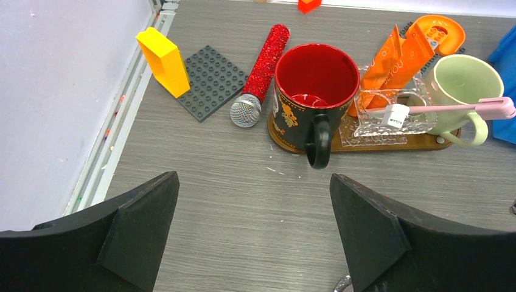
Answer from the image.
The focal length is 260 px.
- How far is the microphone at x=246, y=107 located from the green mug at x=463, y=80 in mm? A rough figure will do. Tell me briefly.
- About 323mm.
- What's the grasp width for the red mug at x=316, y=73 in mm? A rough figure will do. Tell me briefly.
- Close to 89mm.
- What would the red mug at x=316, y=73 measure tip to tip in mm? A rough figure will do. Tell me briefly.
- 145mm end to end.
